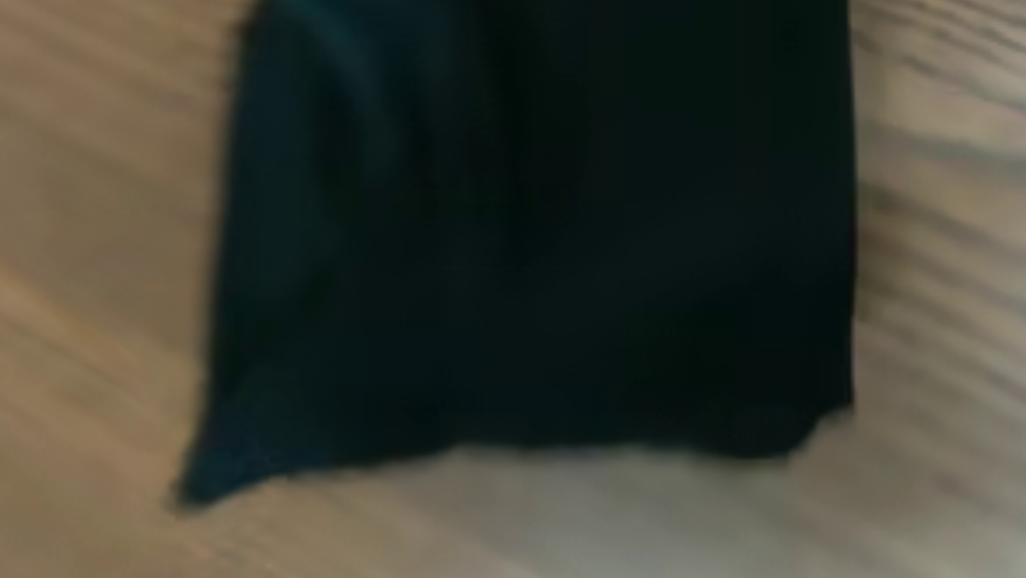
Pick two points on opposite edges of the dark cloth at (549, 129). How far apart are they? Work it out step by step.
Physical size: about 11.8 cm
Opposite edges: (229, 129), (852, 129)
Apparent size = 852 - 229 = 623 px
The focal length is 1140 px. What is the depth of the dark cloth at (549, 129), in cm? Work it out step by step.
Distance = focal length * physical size / apparent size = 1140 * 11.8 / 623 = 21.6 cm
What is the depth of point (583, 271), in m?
0.206
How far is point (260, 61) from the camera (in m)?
0.215
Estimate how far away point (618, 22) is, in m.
0.203
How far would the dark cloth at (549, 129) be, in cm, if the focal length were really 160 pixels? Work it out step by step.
Distance = focal length * physical size / apparent size = 160 * 11.8 / 623 = 3.0 cm
